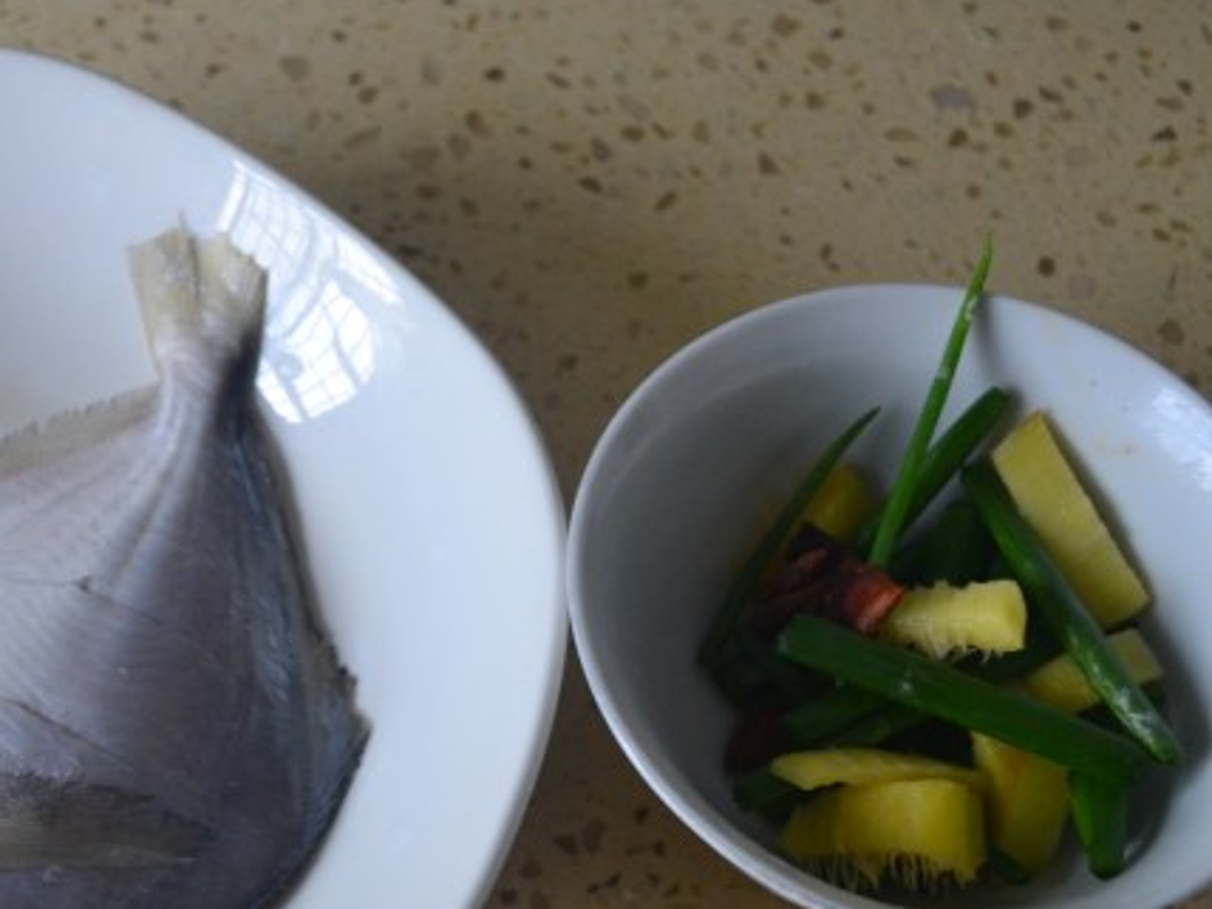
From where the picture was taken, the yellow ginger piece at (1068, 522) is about 427 millimetres away.
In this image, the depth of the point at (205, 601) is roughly 437 millimetres.
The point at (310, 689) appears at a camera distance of 437 millimetres.
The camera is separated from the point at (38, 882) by 411 millimetres.
